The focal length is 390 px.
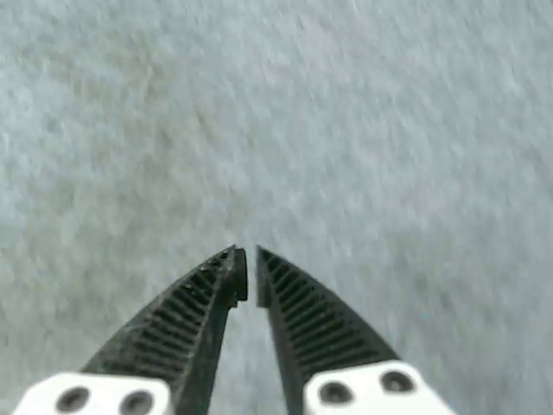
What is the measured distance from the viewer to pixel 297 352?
88 millimetres

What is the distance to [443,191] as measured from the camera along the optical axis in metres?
0.289

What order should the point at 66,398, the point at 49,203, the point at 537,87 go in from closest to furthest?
the point at 66,398 → the point at 49,203 → the point at 537,87

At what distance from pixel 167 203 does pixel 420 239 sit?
7.15 inches

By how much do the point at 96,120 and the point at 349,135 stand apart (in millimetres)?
177

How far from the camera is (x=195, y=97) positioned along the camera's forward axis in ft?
0.910

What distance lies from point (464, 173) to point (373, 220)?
3.09 inches

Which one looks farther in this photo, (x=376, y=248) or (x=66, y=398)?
(x=376, y=248)

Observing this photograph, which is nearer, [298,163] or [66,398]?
[66,398]

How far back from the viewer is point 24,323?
0.830ft

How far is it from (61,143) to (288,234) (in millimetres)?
165

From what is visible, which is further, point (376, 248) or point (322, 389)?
point (376, 248)

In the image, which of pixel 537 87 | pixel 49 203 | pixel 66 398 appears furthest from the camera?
pixel 537 87

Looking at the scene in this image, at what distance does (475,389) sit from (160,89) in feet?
1.007

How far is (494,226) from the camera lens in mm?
291

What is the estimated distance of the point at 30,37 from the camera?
0.269 meters

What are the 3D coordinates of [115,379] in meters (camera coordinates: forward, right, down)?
(0.076, -0.030, 0.034)

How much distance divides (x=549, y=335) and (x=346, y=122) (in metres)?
0.217

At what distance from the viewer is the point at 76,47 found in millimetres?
272

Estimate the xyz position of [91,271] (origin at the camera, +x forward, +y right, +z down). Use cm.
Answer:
(25.9, -11.9, 4.5)

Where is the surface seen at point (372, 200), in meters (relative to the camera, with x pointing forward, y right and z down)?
(0.283, 0.073, -0.002)

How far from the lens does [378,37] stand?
0.294m

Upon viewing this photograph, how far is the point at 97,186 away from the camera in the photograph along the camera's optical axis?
26.5 centimetres
